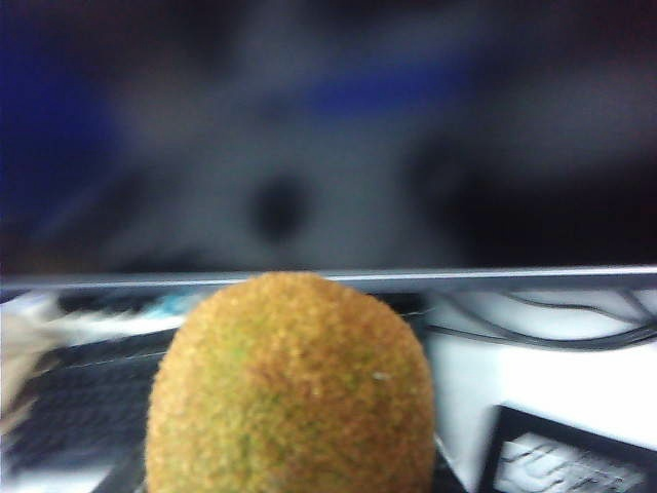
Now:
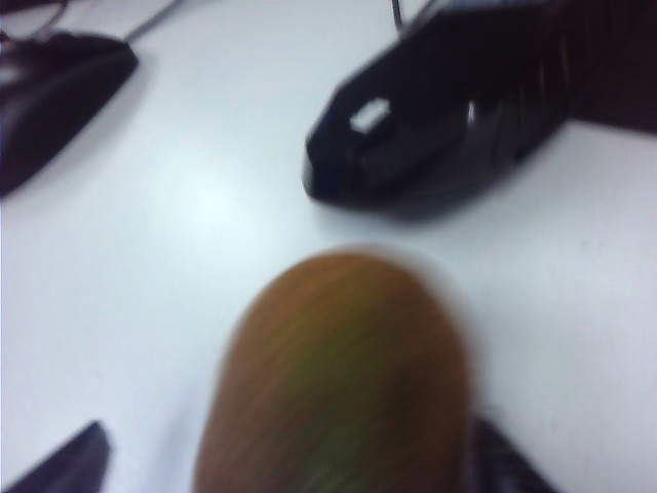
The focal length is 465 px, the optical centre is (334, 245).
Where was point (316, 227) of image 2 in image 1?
out of view
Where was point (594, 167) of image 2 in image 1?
out of view
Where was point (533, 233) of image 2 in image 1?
out of view
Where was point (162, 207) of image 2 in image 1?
out of view
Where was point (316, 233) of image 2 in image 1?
out of view
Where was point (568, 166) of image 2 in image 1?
out of view
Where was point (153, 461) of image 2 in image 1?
out of view
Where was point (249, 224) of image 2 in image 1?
out of view
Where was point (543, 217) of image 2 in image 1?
out of view
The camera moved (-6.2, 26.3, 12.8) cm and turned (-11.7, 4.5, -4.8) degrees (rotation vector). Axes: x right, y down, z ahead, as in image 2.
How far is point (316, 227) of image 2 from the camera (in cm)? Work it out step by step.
Match in image 1: out of view, so can't triangulate
Depth ≈ 16.3 cm
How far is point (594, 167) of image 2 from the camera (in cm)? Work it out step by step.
Match in image 1: out of view, so can't triangulate
Depth ≈ 14.6 cm
